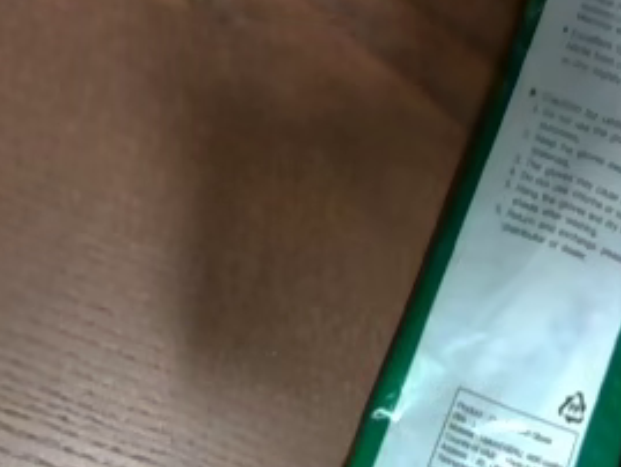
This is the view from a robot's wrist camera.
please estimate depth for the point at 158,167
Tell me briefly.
Looks like 19.8 centimeters.
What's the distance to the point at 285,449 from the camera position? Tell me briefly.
About 19.6 centimeters.
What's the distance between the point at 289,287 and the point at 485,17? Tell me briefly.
Just about 9.1 centimeters.
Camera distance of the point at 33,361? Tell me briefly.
That's 19.3 centimeters.
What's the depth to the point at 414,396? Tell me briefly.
19.1 centimeters or so.
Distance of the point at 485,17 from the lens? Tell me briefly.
The point at 485,17 sits about 20.5 centimeters away.
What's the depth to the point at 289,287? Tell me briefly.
I'd estimate 19.8 centimeters.
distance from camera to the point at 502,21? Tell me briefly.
It's about 20.6 centimeters away.
